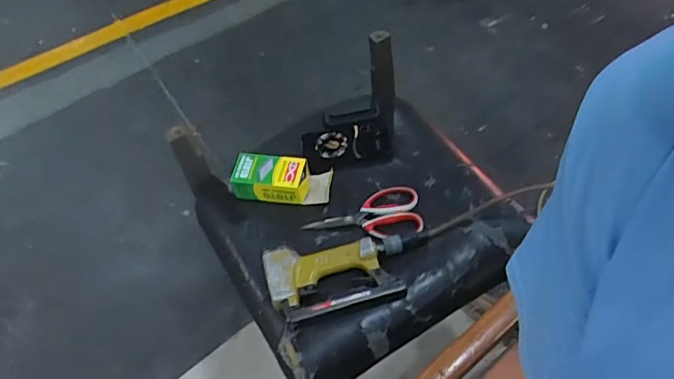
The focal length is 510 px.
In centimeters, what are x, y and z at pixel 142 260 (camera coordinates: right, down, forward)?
(-54.0, 19.7, 141.7)

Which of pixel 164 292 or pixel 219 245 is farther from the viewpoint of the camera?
pixel 164 292

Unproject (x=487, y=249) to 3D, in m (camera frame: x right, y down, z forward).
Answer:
(0.230, 0.092, 0.778)

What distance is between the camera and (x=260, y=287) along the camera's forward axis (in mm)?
813

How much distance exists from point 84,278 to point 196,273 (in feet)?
1.16

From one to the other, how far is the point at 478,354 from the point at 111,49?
188.9 centimetres

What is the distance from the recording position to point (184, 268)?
4.449 feet

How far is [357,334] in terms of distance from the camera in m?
0.72

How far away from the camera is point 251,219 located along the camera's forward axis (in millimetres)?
874

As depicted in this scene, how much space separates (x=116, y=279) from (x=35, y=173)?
1.573ft

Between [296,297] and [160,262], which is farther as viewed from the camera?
[160,262]

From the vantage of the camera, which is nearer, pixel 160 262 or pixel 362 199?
pixel 362 199

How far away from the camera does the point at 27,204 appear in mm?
1554

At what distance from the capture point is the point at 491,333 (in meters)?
0.64

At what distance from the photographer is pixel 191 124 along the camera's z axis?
5.848 feet

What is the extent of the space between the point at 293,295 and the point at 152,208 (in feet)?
3.02

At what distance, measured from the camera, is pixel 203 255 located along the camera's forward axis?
131.3 centimetres

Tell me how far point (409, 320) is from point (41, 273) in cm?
115.0

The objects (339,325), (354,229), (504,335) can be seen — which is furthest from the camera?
(354,229)

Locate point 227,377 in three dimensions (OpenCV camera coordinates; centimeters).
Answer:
(-24.0, 41.1, 111.4)

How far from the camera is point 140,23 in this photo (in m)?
1.96

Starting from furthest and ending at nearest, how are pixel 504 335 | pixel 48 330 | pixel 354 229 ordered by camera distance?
pixel 48 330 → pixel 354 229 → pixel 504 335
